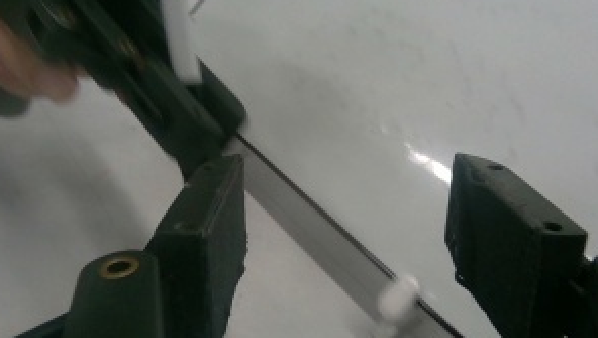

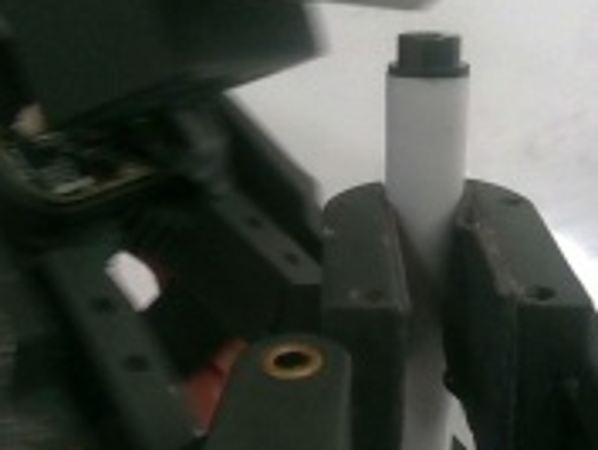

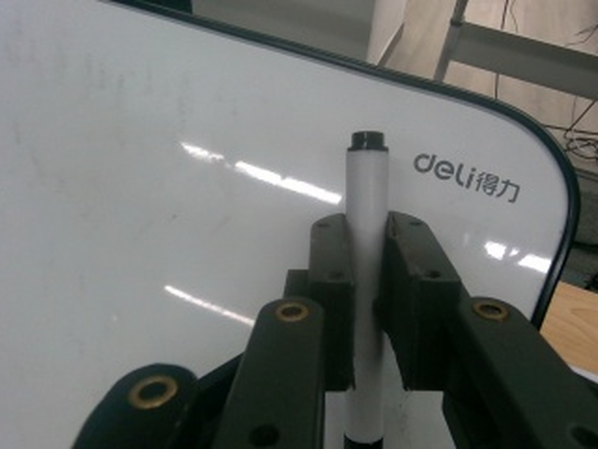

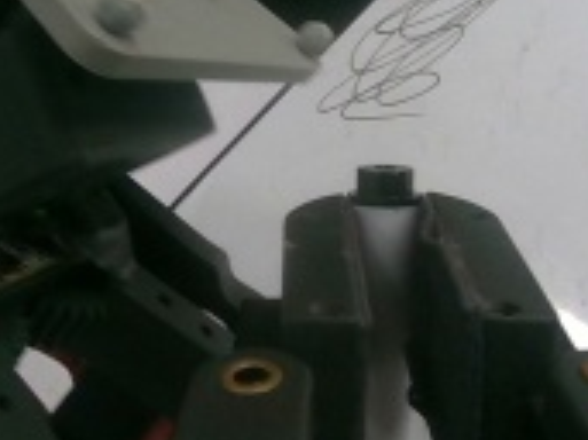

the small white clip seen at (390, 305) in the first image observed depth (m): 0.204
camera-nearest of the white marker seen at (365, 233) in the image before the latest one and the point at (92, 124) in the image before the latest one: white marker seen at (365, 233) in the image before the latest one
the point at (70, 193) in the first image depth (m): 0.297
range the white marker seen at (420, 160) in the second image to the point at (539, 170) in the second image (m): 0.160
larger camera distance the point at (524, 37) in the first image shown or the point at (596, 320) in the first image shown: point at (524, 37) in the first image shown
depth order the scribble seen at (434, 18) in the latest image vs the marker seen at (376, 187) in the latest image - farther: scribble
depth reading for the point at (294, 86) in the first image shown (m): 0.291
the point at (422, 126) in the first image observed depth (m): 0.235
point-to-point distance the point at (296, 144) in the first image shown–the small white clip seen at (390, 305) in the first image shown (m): 0.114
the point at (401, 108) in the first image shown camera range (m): 0.245
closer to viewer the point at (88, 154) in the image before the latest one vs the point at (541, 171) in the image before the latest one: point at (541, 171) in the image before the latest one
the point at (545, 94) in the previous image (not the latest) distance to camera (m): 1.841
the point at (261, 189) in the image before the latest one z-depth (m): 0.125
